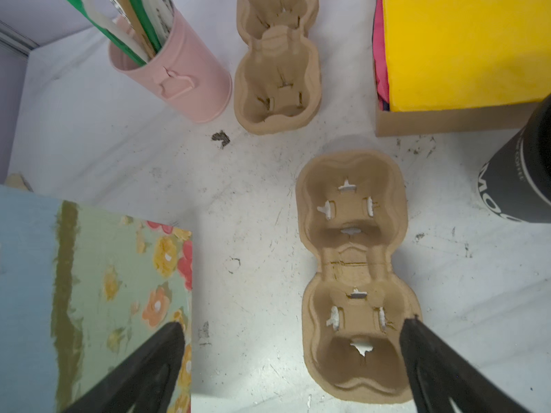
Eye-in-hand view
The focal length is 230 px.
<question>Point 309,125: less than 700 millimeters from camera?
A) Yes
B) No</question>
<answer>A)</answer>
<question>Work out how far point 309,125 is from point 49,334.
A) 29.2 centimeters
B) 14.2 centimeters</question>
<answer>A)</answer>
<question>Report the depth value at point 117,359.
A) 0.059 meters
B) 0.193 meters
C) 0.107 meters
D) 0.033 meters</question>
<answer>B)</answer>
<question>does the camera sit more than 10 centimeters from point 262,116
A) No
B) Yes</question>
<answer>B)</answer>
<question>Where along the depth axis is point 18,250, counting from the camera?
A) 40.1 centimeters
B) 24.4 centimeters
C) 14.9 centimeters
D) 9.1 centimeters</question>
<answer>C)</answer>
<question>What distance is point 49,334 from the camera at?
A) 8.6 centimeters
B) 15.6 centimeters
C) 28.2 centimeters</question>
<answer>B)</answer>
